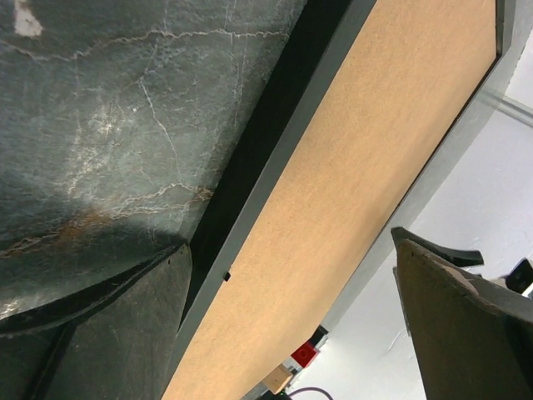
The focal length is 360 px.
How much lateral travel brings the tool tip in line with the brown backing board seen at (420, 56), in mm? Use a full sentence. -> The side offset from the fingertips to the brown backing board seen at (420, 56) works out to 80 millimetres right.
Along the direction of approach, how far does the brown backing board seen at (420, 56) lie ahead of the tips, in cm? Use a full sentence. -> The along-axis distance from the fingertips to the brown backing board seen at (420, 56) works out to 12.8 centimetres.
